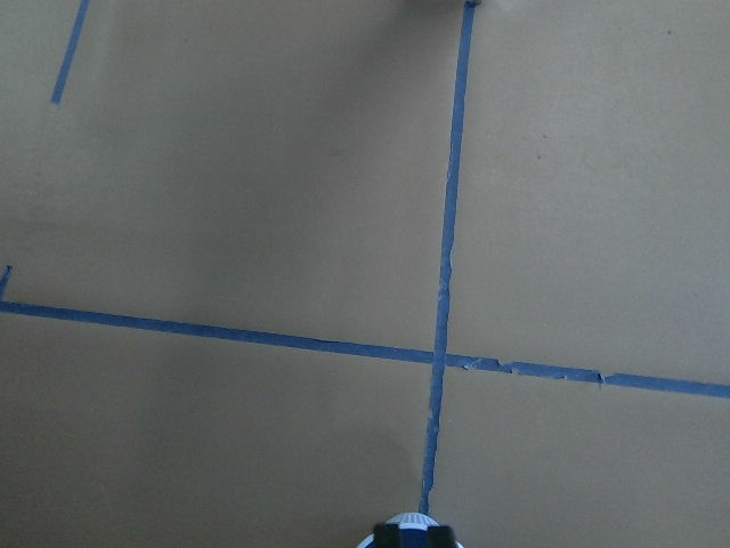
**What's the camera depth reading for pixel (663,432) (metres)? Just the number.**
0.398

**Say how far pixel (476,453) is from pixel (663,432). Use metres. Just the number.**
0.142

**At what distance from the camera does pixel (120,483) appear (metres)? Just the number.**
0.419

**Pixel (272,528) to pixel (97,493), how far (metres)? Just the number.**
0.144

**Pixel (272,528) is less than 0.8 m from camera, true? Write 1 for yes and 0 for no.**
1

**Tell me how far into the scene pixel (245,159) sits, measured from the camera. Use metres. Just the number.**
0.479

**how far is pixel (120,483) from pixel (585,233) in real life
Use metres. Just the number.**
0.428

